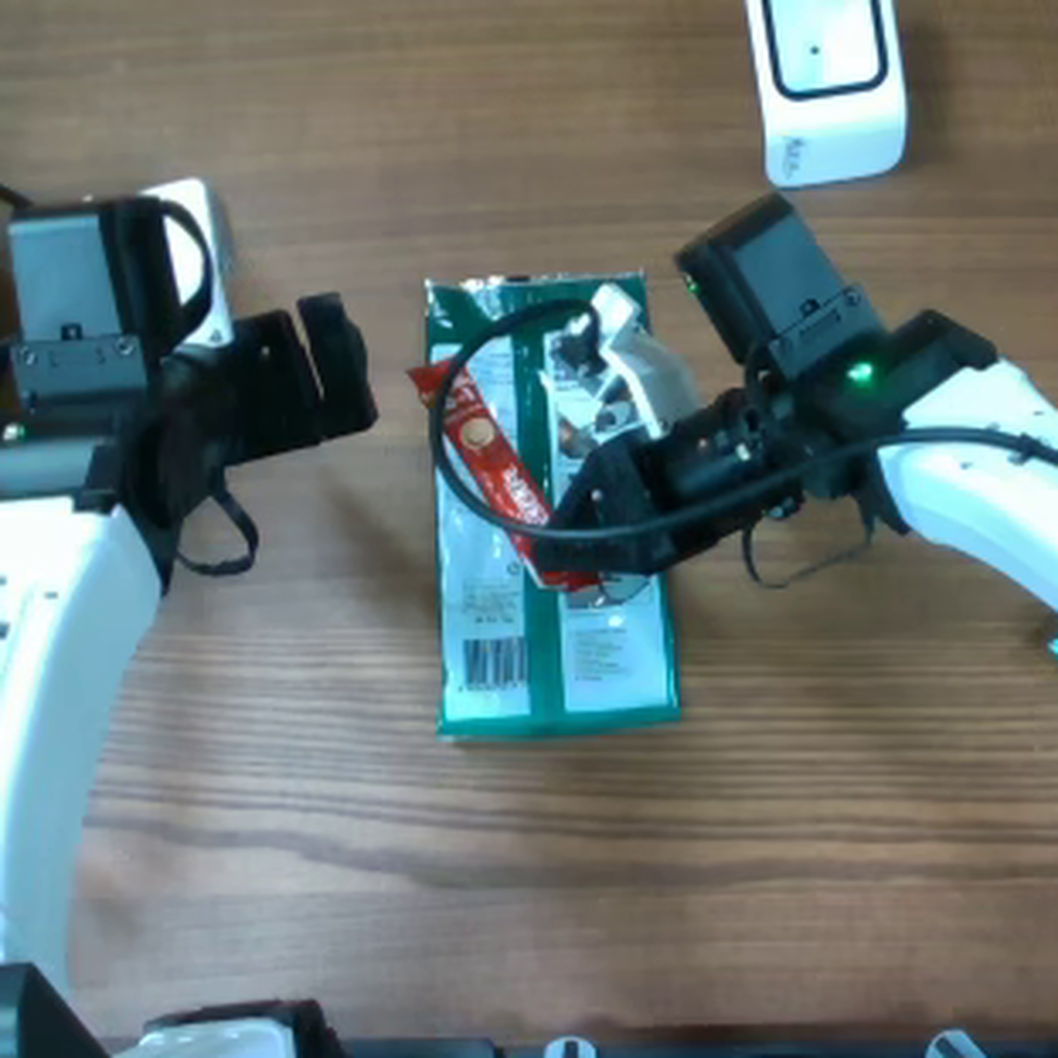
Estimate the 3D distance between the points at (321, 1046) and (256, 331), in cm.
32.9
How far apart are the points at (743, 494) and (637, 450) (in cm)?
5.3
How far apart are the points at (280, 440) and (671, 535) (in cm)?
19.2
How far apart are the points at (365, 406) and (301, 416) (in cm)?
3.3
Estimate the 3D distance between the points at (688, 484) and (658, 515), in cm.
2.6
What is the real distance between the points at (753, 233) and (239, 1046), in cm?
40.2
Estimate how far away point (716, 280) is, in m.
0.683
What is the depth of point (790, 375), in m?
0.669
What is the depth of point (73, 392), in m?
0.604
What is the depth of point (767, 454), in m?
0.710
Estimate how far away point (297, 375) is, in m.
0.725
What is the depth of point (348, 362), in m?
0.743
